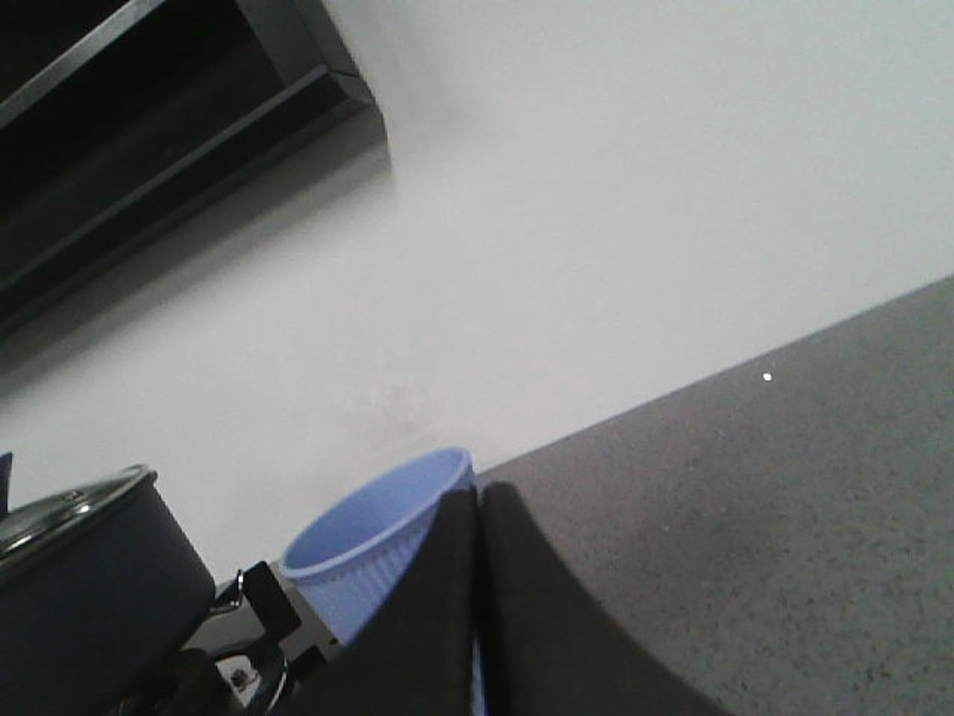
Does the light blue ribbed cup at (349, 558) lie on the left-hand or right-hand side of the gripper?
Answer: left
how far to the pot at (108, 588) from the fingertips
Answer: 315 mm
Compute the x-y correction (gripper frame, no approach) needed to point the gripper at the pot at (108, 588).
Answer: left 180 mm, then down 167 mm
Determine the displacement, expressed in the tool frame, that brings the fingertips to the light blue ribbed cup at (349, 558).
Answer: left 44 mm, then down 82 mm, then forward 105 mm
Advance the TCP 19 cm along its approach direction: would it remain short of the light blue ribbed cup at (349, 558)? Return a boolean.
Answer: false
